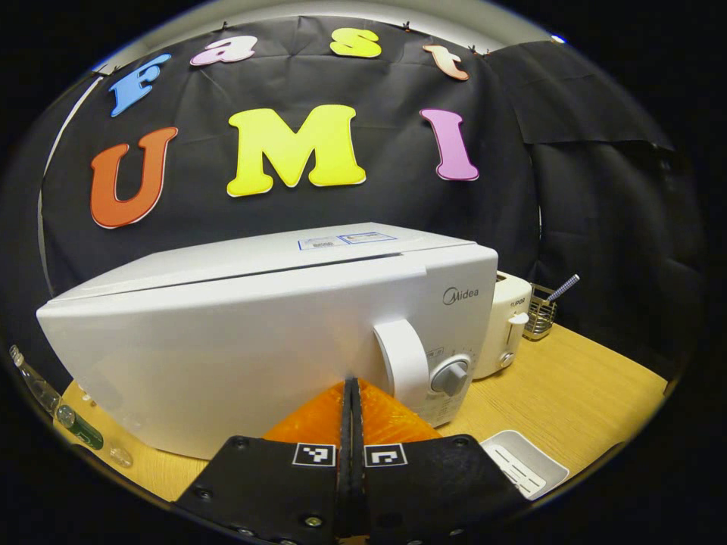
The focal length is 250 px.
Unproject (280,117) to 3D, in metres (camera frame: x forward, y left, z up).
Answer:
(0.481, 0.211, 0.460)

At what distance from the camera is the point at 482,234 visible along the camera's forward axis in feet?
2.315

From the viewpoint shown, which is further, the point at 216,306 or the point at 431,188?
the point at 431,188

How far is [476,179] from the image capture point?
2.189 ft

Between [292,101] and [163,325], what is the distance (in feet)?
2.244

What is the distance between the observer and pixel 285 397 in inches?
5.05

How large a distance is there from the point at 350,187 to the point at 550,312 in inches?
22.39

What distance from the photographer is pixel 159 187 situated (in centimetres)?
40.0

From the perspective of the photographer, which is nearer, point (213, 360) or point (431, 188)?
point (213, 360)

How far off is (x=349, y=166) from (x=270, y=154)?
20.4 cm

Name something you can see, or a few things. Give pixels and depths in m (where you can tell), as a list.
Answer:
- wire basket (540, 311)
- white rectangular dish (525, 463)
- grey knob (448, 377): 0.171 m
- white toaster (506, 326): 0.272 m
- white microwave (237, 341): 0.110 m

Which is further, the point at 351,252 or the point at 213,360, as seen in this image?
the point at 351,252

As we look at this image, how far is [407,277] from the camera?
0.133 meters

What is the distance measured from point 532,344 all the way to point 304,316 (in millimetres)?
457

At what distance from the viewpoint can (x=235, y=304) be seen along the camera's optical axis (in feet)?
0.345

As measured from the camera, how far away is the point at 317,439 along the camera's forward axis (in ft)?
0.252

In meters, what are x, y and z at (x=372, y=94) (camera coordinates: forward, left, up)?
(0.535, -0.032, 0.606)

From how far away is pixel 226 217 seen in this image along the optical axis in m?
0.493
